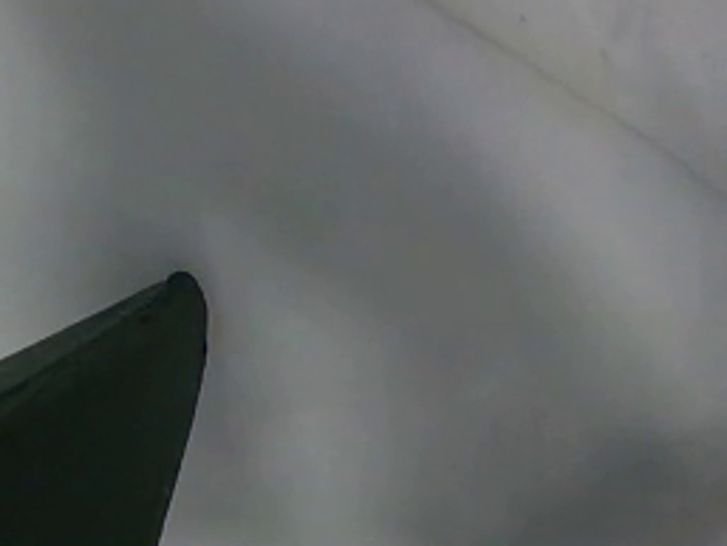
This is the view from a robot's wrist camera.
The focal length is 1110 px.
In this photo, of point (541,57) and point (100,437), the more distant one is point (541,57).
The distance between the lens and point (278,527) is 180 millimeters.
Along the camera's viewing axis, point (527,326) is 167 millimeters out.
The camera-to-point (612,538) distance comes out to 187 millimeters.
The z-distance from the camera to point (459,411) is 173 millimeters.
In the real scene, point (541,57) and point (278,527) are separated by 84 millimeters, point to point.
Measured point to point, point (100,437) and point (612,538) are 96 millimeters apart.
